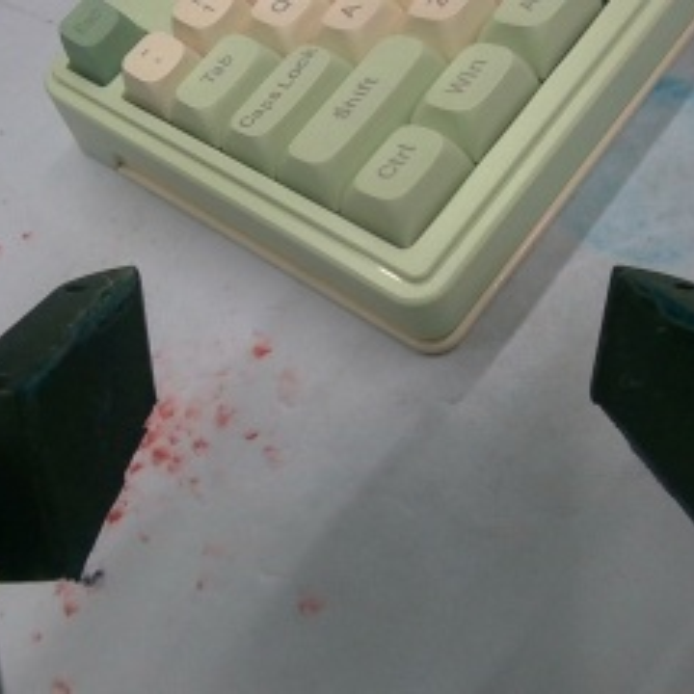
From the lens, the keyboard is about 5 inches away.
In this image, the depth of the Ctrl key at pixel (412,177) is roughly 5 inches.
